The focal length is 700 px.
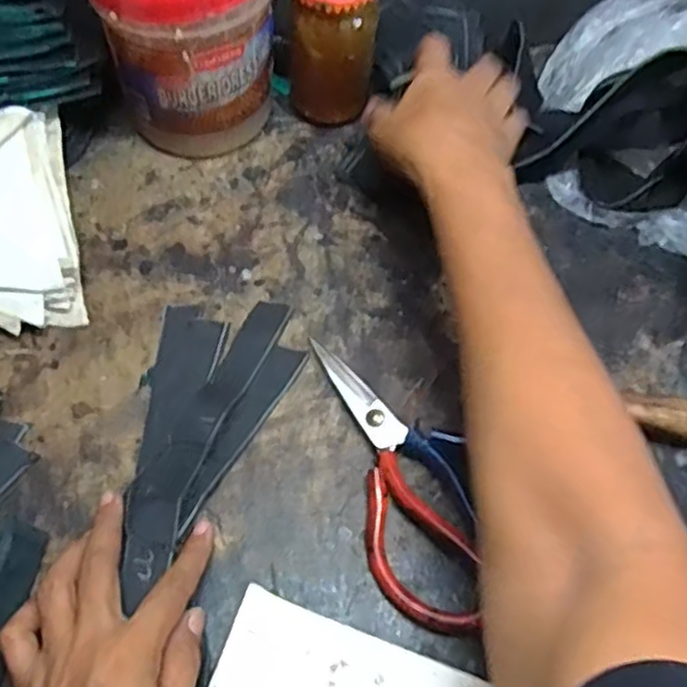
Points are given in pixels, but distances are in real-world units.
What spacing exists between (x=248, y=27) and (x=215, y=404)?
0.783ft

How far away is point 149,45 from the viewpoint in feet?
1.424

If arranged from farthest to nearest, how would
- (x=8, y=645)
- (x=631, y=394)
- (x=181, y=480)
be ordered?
(x=631, y=394)
(x=181, y=480)
(x=8, y=645)

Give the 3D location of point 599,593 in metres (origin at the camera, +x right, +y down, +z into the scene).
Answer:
(0.091, 0.090, 0.255)

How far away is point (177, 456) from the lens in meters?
0.393

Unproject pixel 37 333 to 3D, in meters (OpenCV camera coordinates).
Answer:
(-0.198, -0.006, 0.440)

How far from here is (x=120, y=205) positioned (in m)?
0.500

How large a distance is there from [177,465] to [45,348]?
126mm

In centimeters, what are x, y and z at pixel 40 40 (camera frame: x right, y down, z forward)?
(-19.5, -19.3, 44.2)

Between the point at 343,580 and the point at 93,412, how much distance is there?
0.591 feet

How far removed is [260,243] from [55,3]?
0.651ft

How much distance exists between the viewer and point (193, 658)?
33.7cm

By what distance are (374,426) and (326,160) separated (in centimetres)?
22.2

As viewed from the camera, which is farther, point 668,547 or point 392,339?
point 392,339

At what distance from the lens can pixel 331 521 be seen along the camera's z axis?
1.303 feet

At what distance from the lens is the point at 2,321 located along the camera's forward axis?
1.402 ft

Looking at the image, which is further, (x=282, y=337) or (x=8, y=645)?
(x=282, y=337)

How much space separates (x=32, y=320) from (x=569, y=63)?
0.443 metres

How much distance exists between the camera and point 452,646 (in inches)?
14.45

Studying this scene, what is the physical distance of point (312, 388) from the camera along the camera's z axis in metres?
0.437

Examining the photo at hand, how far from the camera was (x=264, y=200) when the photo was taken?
509mm

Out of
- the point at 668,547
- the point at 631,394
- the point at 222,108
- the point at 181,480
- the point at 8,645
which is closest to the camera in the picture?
the point at 668,547

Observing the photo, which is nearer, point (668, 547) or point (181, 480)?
point (668, 547)
